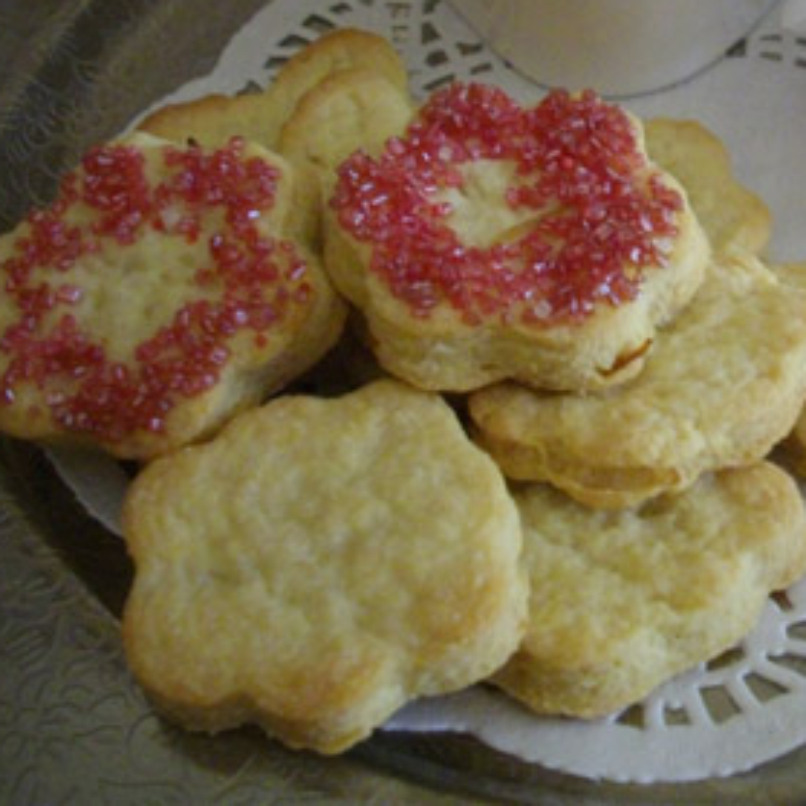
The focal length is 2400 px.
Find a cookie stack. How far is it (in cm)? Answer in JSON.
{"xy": [486, 397], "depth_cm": 35.3}
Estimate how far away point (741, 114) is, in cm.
41.6
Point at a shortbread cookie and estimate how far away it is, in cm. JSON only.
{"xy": [322, 567], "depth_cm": 33.3}
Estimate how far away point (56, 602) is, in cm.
34.5
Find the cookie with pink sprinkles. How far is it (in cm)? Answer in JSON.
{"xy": [512, 241], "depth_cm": 35.5}
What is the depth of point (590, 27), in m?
0.407
